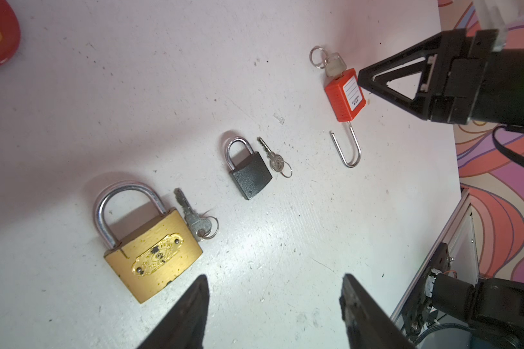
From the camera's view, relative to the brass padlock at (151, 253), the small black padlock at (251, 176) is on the right.
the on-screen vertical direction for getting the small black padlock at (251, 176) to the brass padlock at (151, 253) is down
